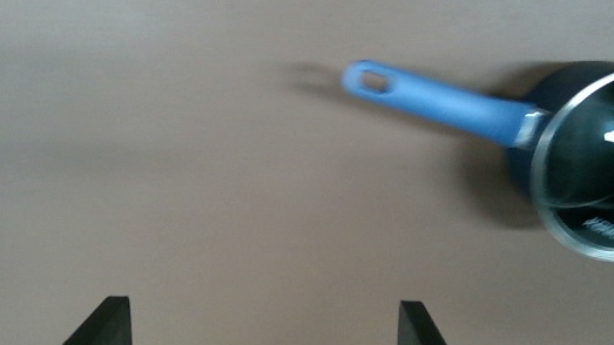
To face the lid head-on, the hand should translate 0.28 metres right and 0.03 metres up.
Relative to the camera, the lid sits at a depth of 0.39 metres.
